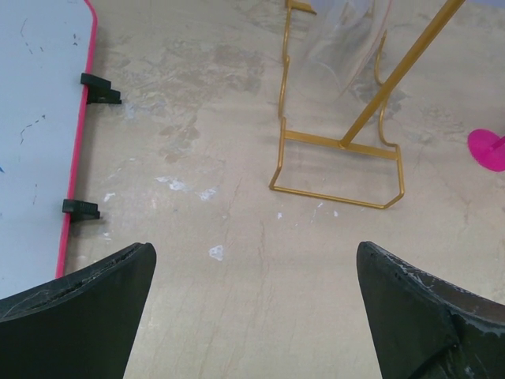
How far forward of the tool tip is the whiteboard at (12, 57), along the tool axis (centimeters)? Answer in JSON.

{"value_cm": 23}

how far is the whiteboard off the gripper centerline, left or right (centimeters)? Answer in JSON. Positive means left.

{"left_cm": 24}

